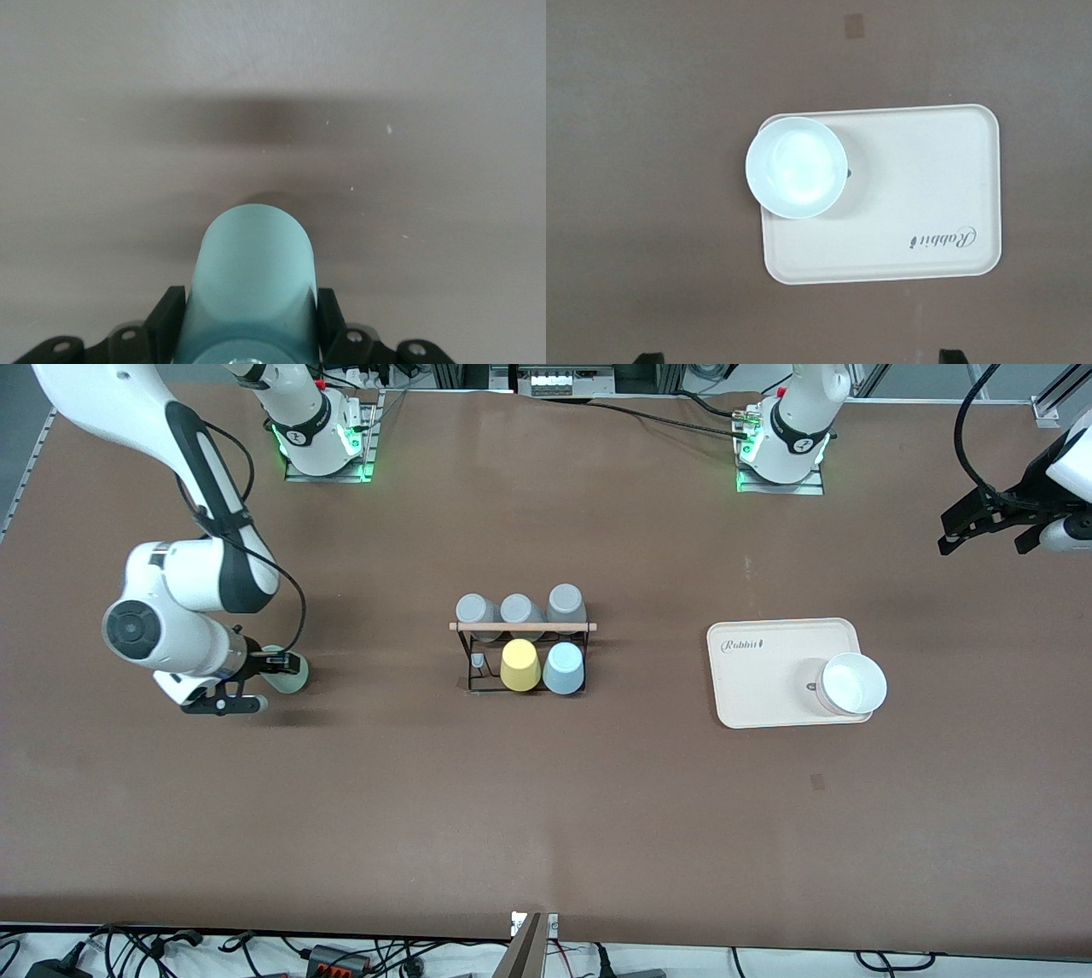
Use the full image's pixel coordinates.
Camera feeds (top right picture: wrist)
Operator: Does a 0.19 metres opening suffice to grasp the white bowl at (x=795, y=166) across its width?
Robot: yes
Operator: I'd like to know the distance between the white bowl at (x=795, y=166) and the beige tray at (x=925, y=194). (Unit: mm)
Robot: Estimated: 170 millimetres.
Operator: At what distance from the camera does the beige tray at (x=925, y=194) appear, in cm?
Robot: 59.5 centimetres.
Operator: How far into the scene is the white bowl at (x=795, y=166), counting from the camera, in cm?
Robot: Somewhere near 57.7 centimetres.
